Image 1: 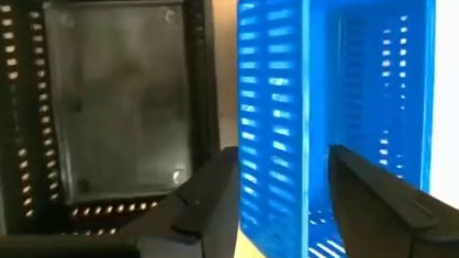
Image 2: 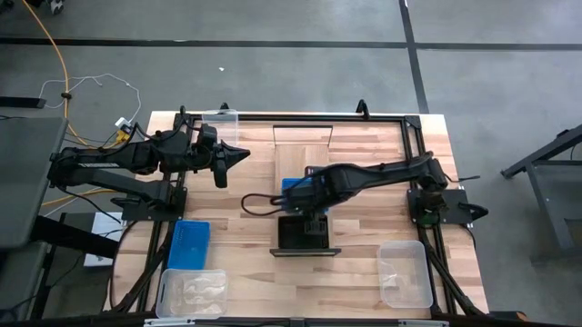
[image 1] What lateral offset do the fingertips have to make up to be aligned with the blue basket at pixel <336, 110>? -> Right: 0.05m.
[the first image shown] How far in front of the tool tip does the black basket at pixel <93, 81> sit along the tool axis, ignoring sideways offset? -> Approx. 0.12m.
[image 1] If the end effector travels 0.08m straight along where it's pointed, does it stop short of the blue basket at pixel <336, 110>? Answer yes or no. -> Yes.
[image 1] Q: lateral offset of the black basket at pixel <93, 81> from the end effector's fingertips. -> Left: 0.11m.
